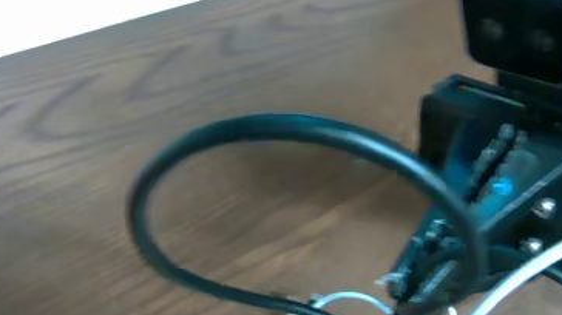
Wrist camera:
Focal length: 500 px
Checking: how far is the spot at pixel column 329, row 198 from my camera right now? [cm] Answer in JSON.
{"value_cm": 51.4}
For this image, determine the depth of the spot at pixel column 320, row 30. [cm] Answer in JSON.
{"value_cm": 69.9}
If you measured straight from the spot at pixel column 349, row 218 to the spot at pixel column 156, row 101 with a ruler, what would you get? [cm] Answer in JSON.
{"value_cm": 23.7}
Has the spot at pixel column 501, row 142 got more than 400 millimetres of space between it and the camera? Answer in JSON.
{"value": false}
